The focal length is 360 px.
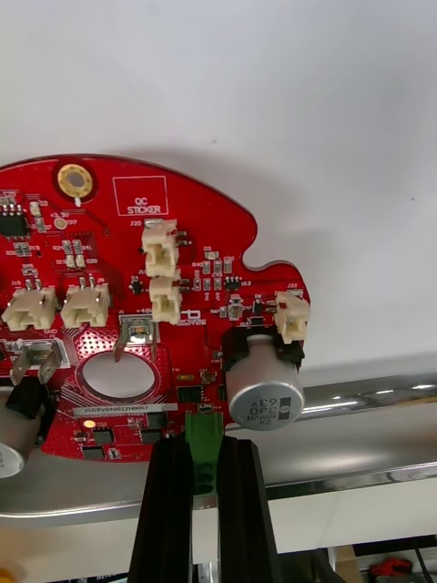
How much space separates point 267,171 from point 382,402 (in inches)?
3.95

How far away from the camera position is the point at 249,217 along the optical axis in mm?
82

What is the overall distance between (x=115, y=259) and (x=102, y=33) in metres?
0.05

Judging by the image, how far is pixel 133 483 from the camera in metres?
0.12

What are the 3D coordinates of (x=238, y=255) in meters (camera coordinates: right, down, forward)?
(0.007, -0.007, 0.087)

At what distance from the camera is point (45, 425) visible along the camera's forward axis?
4.01 inches

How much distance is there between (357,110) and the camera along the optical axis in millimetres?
82

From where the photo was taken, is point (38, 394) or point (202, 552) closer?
point (38, 394)

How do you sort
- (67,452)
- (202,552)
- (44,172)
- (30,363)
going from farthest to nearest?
(202,552) > (67,452) > (30,363) > (44,172)

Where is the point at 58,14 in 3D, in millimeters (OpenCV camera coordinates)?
(-29, -51, 67)

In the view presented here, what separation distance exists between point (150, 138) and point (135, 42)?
0.061ft

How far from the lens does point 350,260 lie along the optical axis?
106 millimetres

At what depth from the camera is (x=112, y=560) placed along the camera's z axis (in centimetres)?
23.0

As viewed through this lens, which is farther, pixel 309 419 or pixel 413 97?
pixel 309 419

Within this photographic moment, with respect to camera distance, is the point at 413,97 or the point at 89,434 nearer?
the point at 413,97

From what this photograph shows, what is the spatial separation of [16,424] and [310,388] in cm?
10.0

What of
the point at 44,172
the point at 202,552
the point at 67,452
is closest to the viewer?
the point at 44,172

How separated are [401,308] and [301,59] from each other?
0.276ft

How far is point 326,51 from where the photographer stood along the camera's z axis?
75 millimetres

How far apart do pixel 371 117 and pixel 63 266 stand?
8.0cm

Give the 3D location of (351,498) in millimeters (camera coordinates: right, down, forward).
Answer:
(83, 126, 207)

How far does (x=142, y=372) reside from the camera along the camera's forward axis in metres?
0.10

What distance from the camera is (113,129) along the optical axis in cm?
8.0
